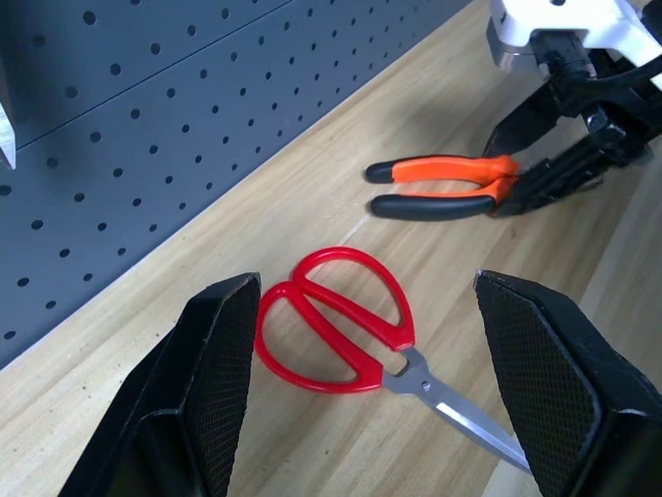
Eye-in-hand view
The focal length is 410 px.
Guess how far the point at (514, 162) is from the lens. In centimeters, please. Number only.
27.9
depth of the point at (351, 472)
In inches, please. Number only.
7.4
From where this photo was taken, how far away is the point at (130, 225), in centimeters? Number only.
25.0
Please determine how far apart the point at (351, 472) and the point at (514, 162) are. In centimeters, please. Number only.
22.2
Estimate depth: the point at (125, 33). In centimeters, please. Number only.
18.7
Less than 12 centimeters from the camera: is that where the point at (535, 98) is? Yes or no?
no
